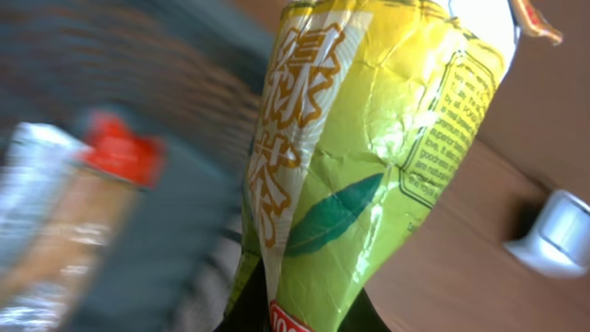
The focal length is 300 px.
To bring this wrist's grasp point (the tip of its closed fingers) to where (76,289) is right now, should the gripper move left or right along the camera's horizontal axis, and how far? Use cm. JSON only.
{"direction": "left", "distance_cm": 22.4}

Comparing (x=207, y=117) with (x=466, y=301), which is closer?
(x=207, y=117)

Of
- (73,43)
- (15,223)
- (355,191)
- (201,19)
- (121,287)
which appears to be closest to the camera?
(355,191)

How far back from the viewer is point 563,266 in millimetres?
516

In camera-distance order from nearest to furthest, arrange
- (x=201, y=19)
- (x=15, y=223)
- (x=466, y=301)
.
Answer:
(x=15, y=223), (x=201, y=19), (x=466, y=301)

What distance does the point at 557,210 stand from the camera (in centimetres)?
51.2

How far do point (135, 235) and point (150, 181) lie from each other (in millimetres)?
69

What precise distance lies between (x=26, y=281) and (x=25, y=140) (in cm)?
14.0

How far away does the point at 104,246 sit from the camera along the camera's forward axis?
1.073 feet

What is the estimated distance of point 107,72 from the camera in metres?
0.38

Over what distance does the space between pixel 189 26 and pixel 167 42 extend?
0.143ft

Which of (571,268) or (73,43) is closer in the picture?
(73,43)

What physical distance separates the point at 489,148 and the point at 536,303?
30.6 centimetres

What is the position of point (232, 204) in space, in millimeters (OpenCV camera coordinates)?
(-84, 49, 399)

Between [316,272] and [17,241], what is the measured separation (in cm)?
38.2

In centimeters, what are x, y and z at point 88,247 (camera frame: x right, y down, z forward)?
(-21.8, 8.4, 31.1)

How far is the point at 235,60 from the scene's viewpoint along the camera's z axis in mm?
471

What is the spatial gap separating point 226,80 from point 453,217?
1.510ft

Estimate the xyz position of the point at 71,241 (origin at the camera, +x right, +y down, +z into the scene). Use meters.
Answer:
(-0.232, 0.076, 0.306)

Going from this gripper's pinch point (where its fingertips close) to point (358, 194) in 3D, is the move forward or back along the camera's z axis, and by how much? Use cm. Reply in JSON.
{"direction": "back", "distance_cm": 3.4}

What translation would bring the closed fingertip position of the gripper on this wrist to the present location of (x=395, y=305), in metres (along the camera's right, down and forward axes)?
(0.160, 0.188, 0.380)

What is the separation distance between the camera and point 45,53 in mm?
354

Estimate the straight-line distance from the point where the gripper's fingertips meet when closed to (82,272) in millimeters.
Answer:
314

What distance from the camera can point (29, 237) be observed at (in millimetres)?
304

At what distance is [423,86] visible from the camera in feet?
0.20

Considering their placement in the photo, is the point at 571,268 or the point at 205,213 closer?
the point at 205,213

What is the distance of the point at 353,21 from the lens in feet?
0.22
